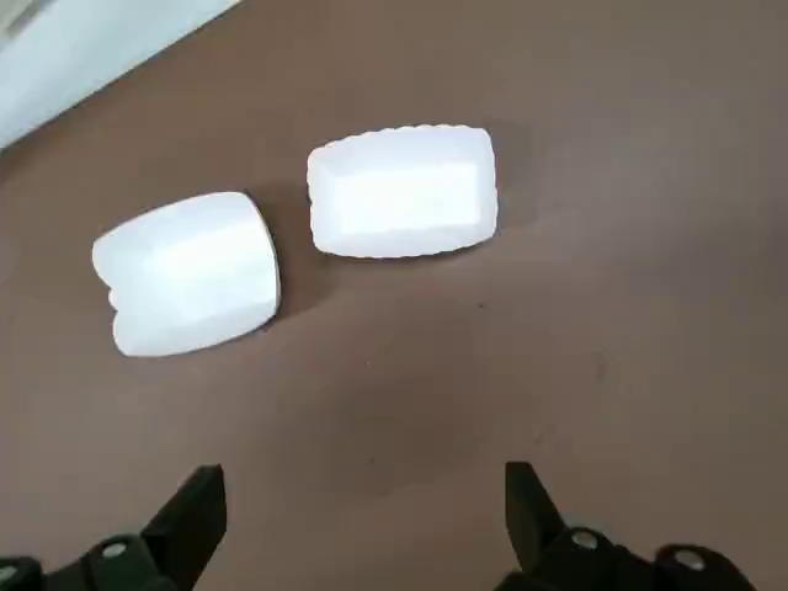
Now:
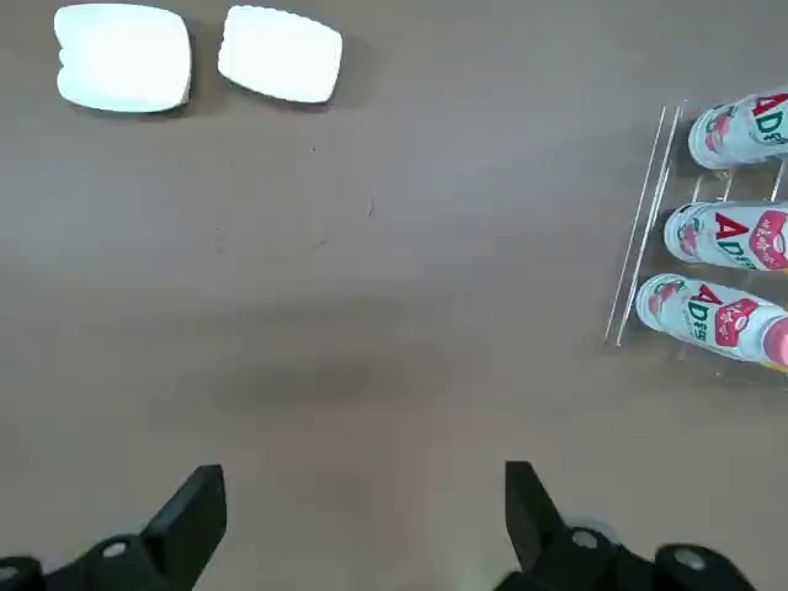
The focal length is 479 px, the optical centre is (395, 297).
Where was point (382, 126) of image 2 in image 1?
[580, 237]
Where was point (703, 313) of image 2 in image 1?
out of view
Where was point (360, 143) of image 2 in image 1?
[552, 275]
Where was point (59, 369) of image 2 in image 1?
out of view
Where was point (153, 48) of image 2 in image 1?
[219, 249]
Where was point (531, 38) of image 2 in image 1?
out of view
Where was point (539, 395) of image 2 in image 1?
out of view
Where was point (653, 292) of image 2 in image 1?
out of view
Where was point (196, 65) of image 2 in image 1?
[279, 245]
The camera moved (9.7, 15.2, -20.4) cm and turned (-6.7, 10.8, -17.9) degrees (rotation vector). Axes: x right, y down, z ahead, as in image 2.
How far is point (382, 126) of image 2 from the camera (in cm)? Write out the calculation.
Match in image 1: (580, 237)
Lens distortion: small
With the camera's turn undone = (580, 237) rotated by (6.7, -10.8, 17.9) degrees = (503, 229)
Disparity in x = 503 - 382 = 121 px
Pixels from centre = 503 - 395 = 108 px
Depth = (focal length · move right - pixels from centre · move ahead) / disparity = (479 · 9.7 - 108 · (-20.4)) / 121 = (4646.3 - (-2203.2)) / 121 = 6849.5 / 121 = 56.6 cm
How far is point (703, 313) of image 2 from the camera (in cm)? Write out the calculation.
Match in image 1: out of view, so can't triangulate
Depth ≈ 43.7 cm
